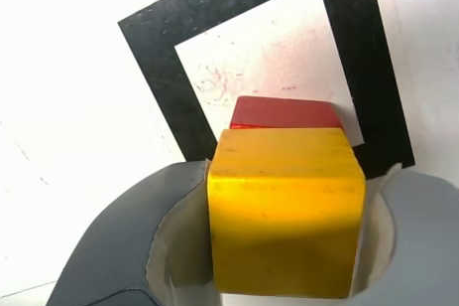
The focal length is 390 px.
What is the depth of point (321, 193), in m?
0.094
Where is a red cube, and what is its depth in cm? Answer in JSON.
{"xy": [286, 112], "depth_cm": 15.1}
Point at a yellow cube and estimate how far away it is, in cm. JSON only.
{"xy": [285, 211], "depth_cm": 9.8}
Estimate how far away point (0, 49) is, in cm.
17.4
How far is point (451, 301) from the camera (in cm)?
6.2
